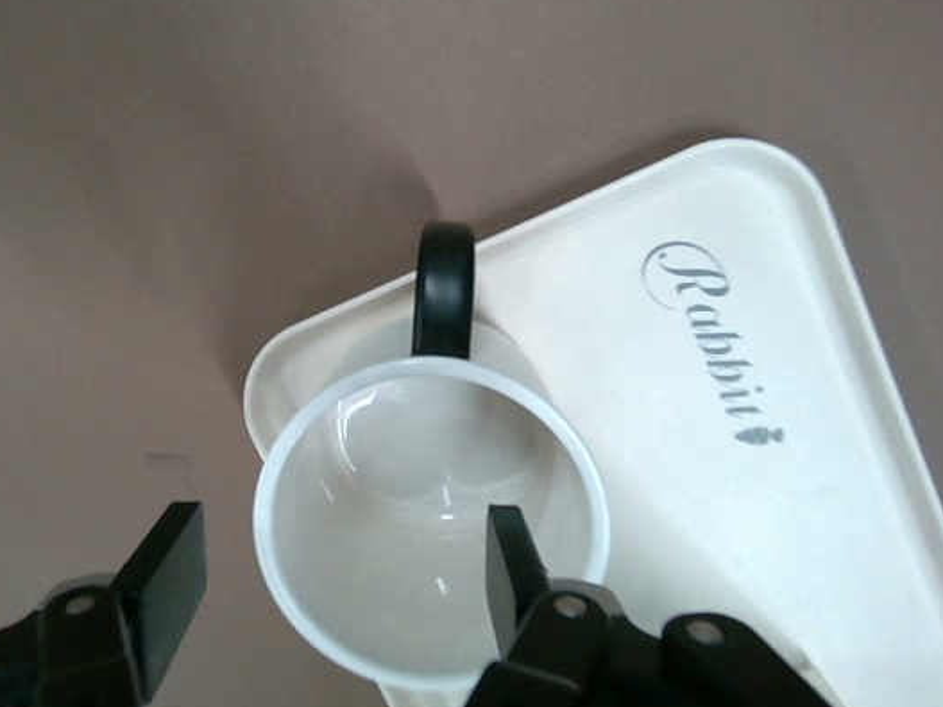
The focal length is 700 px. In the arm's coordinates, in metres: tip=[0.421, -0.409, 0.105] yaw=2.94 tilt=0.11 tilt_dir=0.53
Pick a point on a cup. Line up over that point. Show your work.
Cup: at (387, 469)
Spot straight below the gripper: (381, 417)
Offset right in the image ≈ 0.002 m
Offset up in the image ≈ -0.021 m
Image right, in the arm's axes = (cos(yaw), sin(yaw)) = (cos(2.94), sin(2.94)) = (-0.980, 0.200)
Image up, in the arm's axes = (-sin(yaw), cos(yaw)) = (-0.200, -0.980)
Move = offset right × image right + offset up × image up = 0.002 × (-0.980, 0.200) + (-0.021) × (-0.200, -0.980) = (0.002, 0.021) m
Goal = tip + move = (0.421, -0.409) + (0.002, 0.021) = (0.423, -0.388) m
Length of the move = √(0.002² + 0.021²) = 0.021 m
Lined up before the move (within 0.02 m)? 0.021 ≥ 0.02, so no
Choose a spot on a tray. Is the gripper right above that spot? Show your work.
Tray: at (686, 308)
Spot straight below the gripper: (381, 417)
Offset right in the image ≈ 0.112 m
Offset up in the image ≈ 0.042 m
Image right, in the arm's axes = (cos(yaw), sin(yaw)) = (cos(2.94), sin(2.94)) = (-0.980, 0.200)
Image up, in the arm's axes = (-sin(yaw), cos(yaw)) = (-0.200, -0.980)
Move = offset right × image right + offset up × image up = 0.112 × (-0.980, 0.200) + 0.042 × (-0.200, -0.980) = (-0.118, -0.019) m
Goal = tip + move = (0.421, -0.409) + (-0.118, -0.019) = (0.303, -0.428) m
Length of the move = √((-0.118)² + (-0.019)²) = 0.120 m
Lined up (within 0.02 m)? 0.120 ≥ 0.02, so no
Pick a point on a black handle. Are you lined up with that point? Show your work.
Black handle: at (442, 308)
Spot straight below the gripper: (381, 417)
Offset right in the image ≈ 0.024 m
Offset up in the image ≈ 0.055 m
Image right, in the arm's axes = (cos(yaw), sin(yaw)) = (cos(2.94), sin(2.94)) = (-0.980, 0.200)
Image up, in the arm's axes = (-sin(yaw), cos(yaw)) = (-0.200, -0.980)
Move = offset right × image right + offset up × image up = 0.024 × (-0.980, 0.200) + 0.055 × (-0.200, -0.980) = (-0.035, -0.049) m
Goal = tip + move = (0.421, -0.409) + (-0.035, -0.049) = (0.386, -0.458) m
Length of the move = √((-0.035)² + (-0.049)²) = 0.060 m
Lined up (within 0.02 m)? 0.060 ≥ 0.02, so no
